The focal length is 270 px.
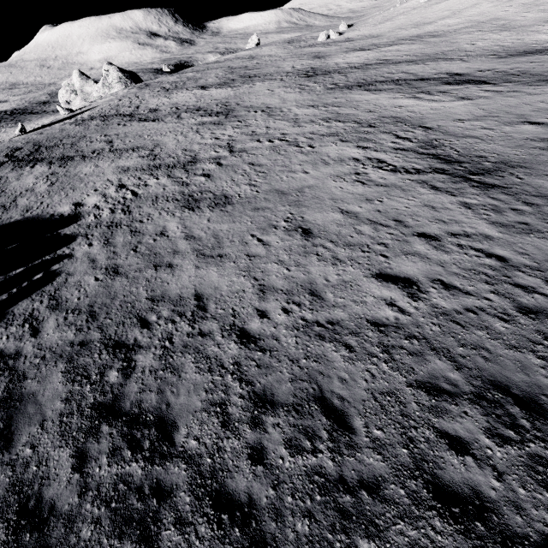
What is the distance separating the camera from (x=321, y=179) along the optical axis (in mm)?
16312

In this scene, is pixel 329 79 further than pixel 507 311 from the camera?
Yes

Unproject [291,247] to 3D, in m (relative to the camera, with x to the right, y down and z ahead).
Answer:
(0.75, -1.12, 11.71)

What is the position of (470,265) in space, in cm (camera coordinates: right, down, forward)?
(686, -31, 957)

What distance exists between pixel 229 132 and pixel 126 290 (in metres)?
21.0

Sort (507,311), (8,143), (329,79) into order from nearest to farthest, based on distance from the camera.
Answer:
(507,311) → (8,143) → (329,79)

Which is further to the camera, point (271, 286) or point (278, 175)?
point (278, 175)

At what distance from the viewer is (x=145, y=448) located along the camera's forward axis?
6.34 metres

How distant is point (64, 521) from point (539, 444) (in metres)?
9.45

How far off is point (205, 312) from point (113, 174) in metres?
18.3

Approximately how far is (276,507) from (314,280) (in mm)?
6567

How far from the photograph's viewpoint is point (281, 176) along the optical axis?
56.8ft

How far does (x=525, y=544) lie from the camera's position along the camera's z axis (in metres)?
4.32

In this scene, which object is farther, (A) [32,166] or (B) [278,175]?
(A) [32,166]

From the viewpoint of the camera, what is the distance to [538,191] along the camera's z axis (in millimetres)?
12555

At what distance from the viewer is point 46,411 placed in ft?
24.2

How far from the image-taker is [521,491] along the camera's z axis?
191 inches

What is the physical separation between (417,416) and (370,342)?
2.11 m

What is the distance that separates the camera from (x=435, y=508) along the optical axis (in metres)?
4.82

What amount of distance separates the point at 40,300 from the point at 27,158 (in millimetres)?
25537

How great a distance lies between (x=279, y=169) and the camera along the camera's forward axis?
1825cm

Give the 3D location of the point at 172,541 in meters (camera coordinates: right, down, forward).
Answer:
(-1.83, 4.81, 4.93)

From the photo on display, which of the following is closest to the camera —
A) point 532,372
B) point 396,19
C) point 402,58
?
point 532,372
